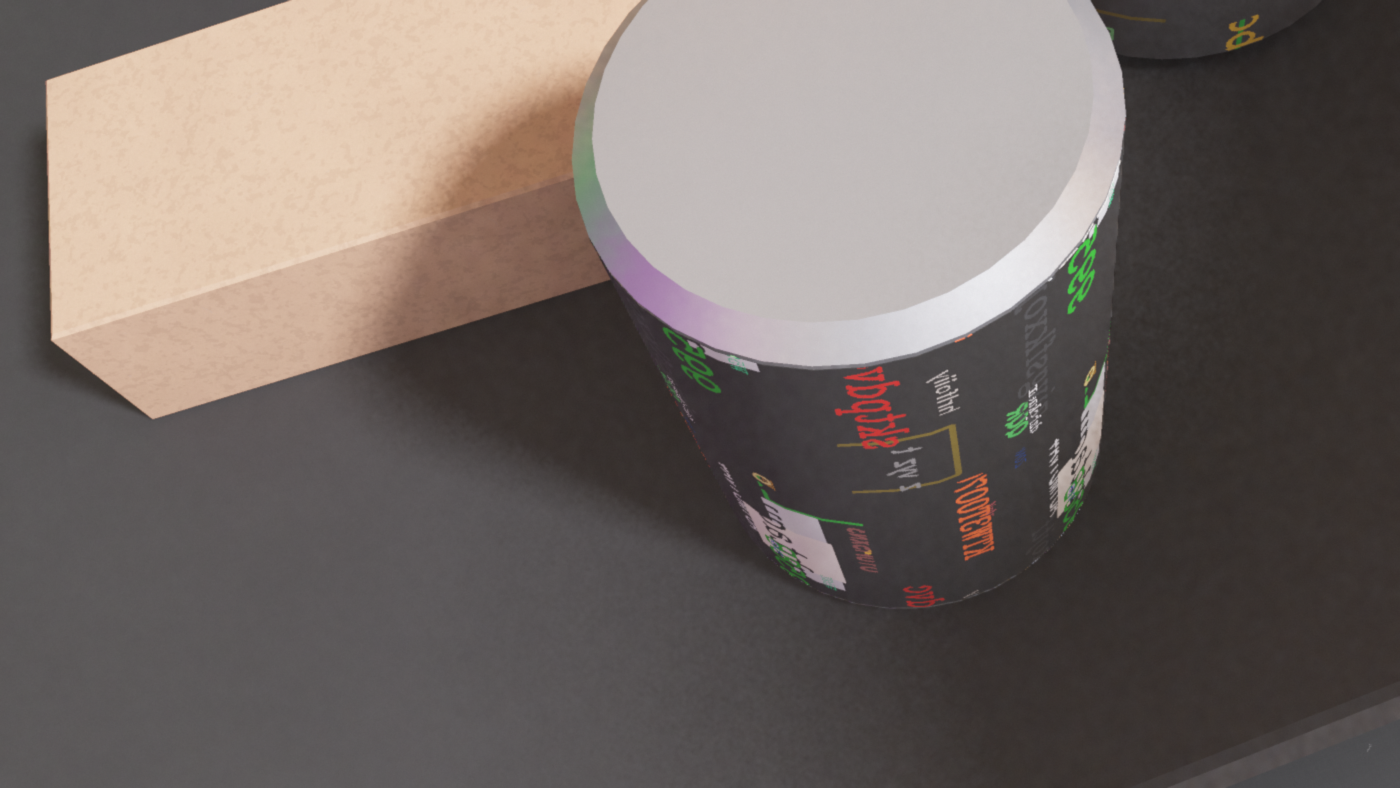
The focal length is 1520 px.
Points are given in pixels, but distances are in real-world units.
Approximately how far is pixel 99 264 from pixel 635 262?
0.156 metres

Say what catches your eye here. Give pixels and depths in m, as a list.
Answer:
- box (315, 187): 0.302 m

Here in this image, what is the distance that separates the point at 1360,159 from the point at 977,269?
0.155m

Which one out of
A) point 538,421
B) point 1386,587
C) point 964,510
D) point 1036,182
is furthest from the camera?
point 538,421

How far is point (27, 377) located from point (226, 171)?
0.265 feet

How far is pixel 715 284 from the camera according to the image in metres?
0.192

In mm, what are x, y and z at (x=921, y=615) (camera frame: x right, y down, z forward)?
(41, 41, 281)

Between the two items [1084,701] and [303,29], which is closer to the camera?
[1084,701]

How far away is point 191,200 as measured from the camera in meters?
0.307

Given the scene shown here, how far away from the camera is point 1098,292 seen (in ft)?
0.691

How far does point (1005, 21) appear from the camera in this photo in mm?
200

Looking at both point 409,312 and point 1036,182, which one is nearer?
point 1036,182

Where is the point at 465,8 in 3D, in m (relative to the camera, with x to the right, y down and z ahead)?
(-0.048, -0.079, 0.314)

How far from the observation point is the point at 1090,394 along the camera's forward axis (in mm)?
239

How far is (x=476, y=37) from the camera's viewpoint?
0.310 metres

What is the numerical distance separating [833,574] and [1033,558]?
3.7 cm

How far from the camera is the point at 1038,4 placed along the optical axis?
0.200 metres

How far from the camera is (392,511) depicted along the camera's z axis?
31.3 cm
